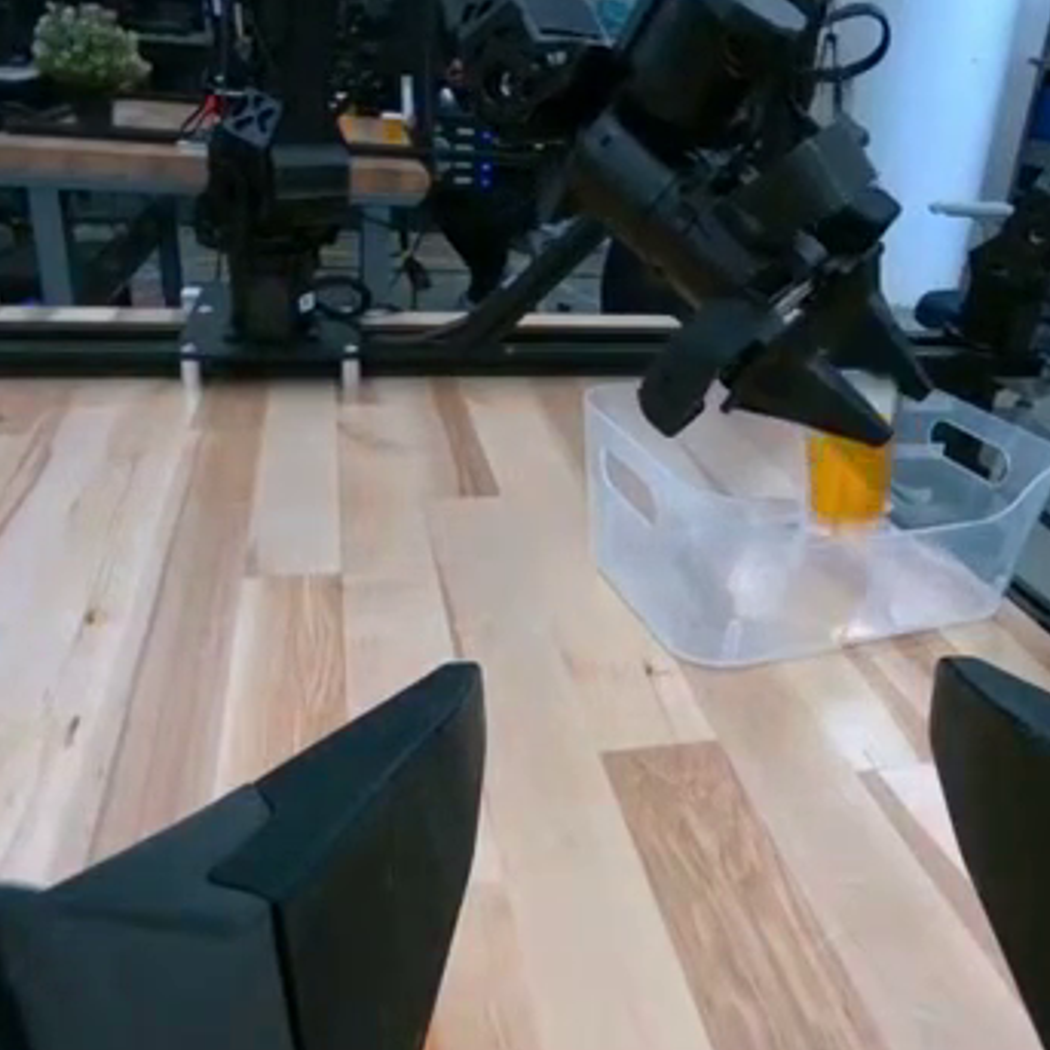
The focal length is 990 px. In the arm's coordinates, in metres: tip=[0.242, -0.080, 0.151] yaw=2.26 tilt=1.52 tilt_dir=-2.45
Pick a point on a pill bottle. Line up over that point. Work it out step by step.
Pill bottle: at (849, 476)
Going straight down, the gripper lands: below the image
Error right in the image ≈ 0.104 m
Error up in the image ≈ 0.360 m
Image right, in the arm's axes = (cos(yaw), sin(yaw)) = (cos(2.26), sin(2.26)) = (-0.636, 0.772)
Image up, in the arm's axes = (-sin(yaw), cos(yaw)) = (-0.772, -0.636)
Move = error right × image right + error up × image up = 0.104 × (-0.636, 0.772) + 0.360 × (-0.772, -0.636) = (-0.344, -0.149) m
Goal = tip + move = (0.242, -0.080) + (-0.344, -0.149) = (-0.102, -0.229) m
Distance to move = √((-0.344)² + (-0.149)²) = 0.375 m
Lined up before moving (within 0.02 m)? 0.375 ≥ 0.02, so no
